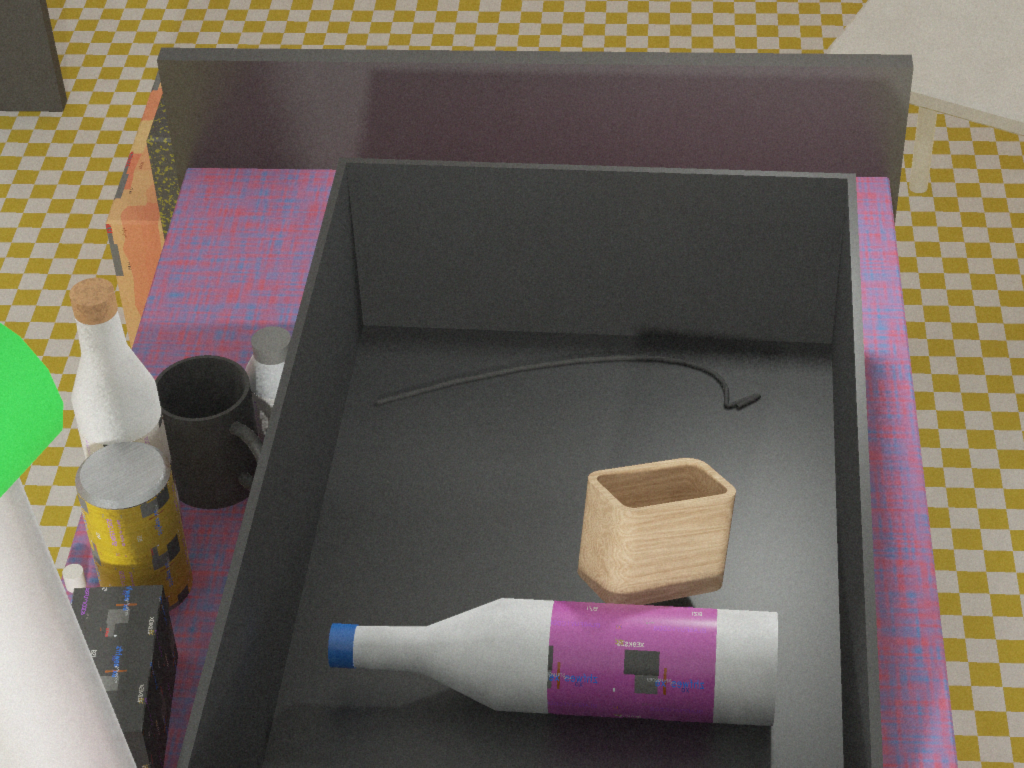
What is the depth value of the can located at 134,519? Roughly is fine. Write numbers in words. -> five feet
What is the depth value of the mug located at 212,442? Roughly is fine. Write numbers in words. -> five feet
What is the depth value of the bottle located at 587,659? Roughly is fine. Write numbers in words. -> four feet
